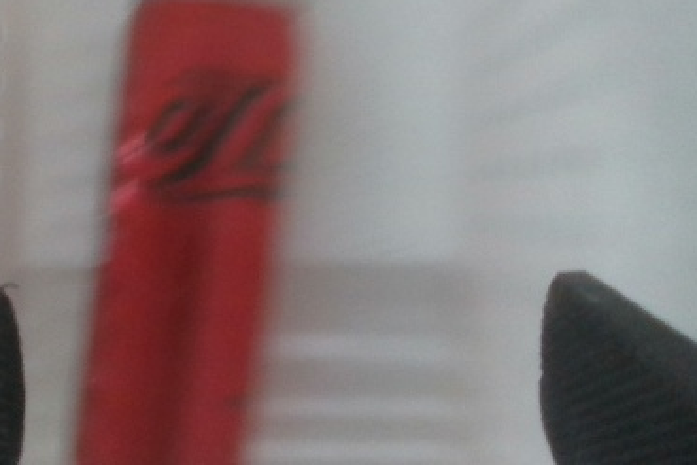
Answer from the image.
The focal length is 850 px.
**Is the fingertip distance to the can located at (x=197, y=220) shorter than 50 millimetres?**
No.

